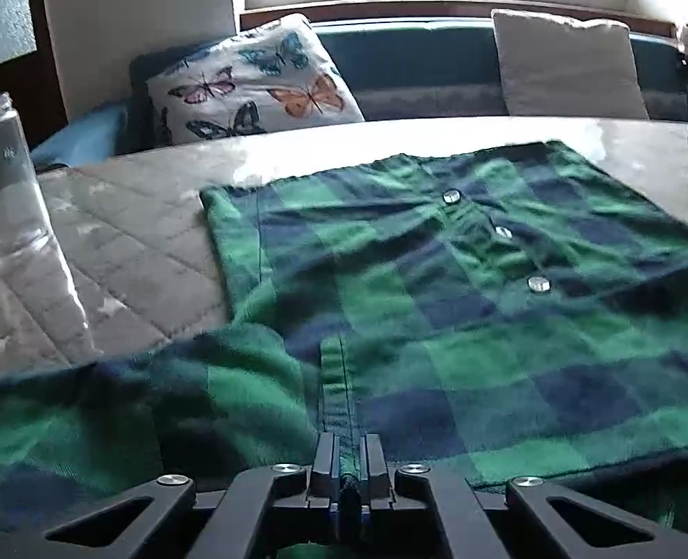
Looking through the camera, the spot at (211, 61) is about 5.2 feet away.
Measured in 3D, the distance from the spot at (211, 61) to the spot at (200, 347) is 5.3 feet.
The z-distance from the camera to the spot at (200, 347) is 0.8 feet.
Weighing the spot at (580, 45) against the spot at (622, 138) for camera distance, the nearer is the spot at (622, 138).
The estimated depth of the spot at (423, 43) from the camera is 5.8 feet.
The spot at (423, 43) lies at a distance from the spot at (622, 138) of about 4.6 feet.
